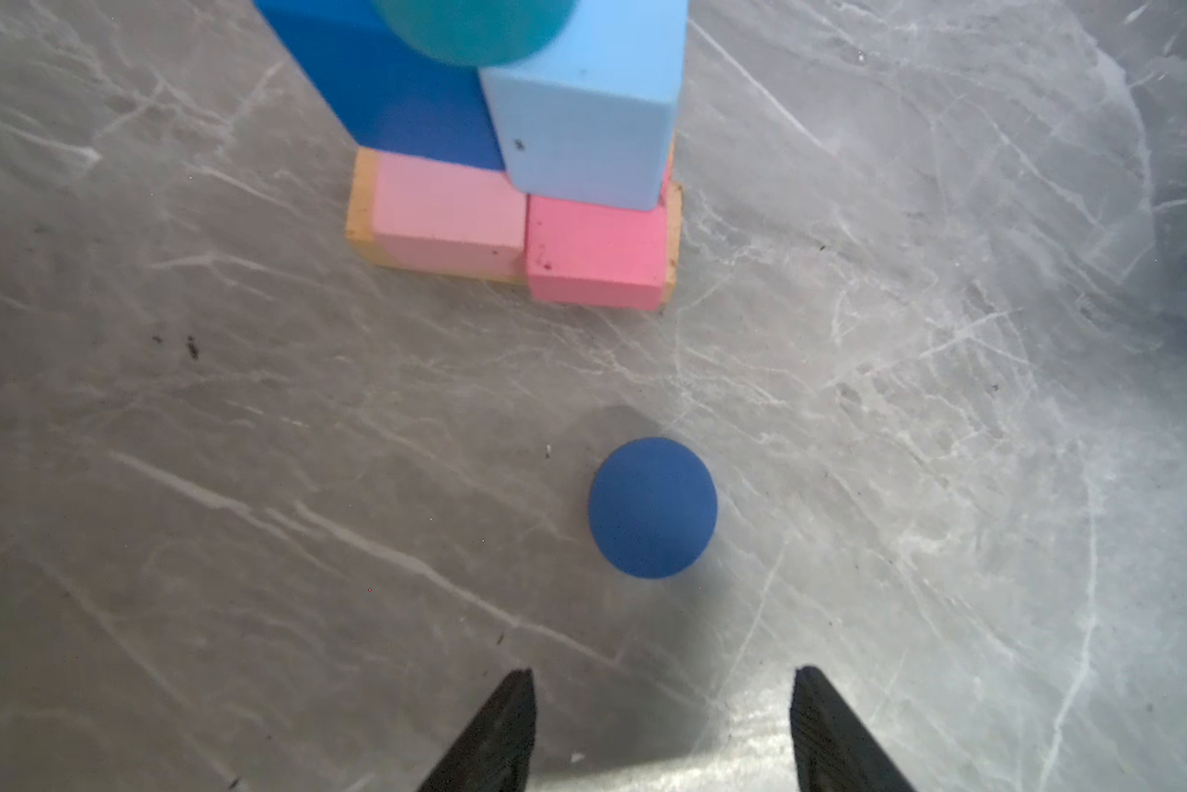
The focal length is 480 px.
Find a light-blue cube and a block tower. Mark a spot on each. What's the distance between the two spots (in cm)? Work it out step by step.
Light-blue cube: pixel (584, 102), depth ~ 7.2 cm
Block tower: pixel (513, 171), depth ~ 9.1 cm
Offset across the image ~ 1.7 cm
Depth offset = 9.1 - 7.2 = 1.9 cm
Total distance = sqrt(offset across the image**2 + depth offset**2) = sqrt(1.7**2 + 1.9**2) = 2.5 cm
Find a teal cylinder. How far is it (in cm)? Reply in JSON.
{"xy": [455, 31], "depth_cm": 6.1}
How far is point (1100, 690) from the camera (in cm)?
13.8
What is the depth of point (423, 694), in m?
0.114
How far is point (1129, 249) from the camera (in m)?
0.154
